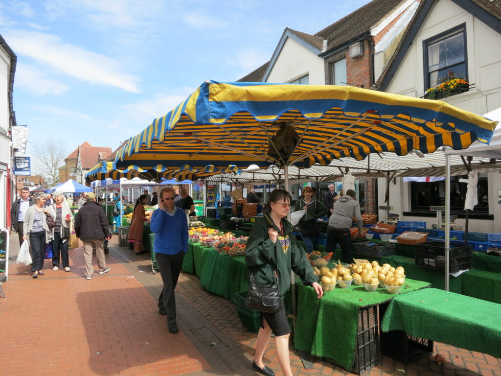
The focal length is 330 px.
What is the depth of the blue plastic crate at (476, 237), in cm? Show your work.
Edge pixels: (467, 236), (487, 236)
Physical span ≈ 38.8 cm
Span in the image = 487 − 467 = 20 px
Depth = focal length × physical span / span in the image = 330 × 38.8 / 20 = 640.2 cm
